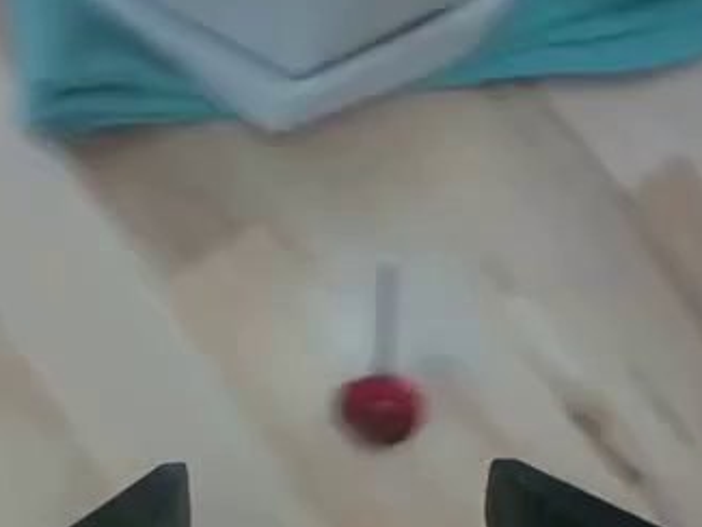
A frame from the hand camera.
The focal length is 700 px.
**Question:** From this vantage point, how far off is the stemmed red cherry at column 381, row 409? I need it in m.
**Answer:** 0.185 m.

**Question:** From this vantage point, how far off is the teal cloth at column 618, row 20? I need it in m.
**Answer:** 0.207 m.

**Question:** How far do the fingertips need to slide left or right to match up with the teal cloth at column 618, row 20? I need it in m.
**Answer:** Right: 0.092 m.

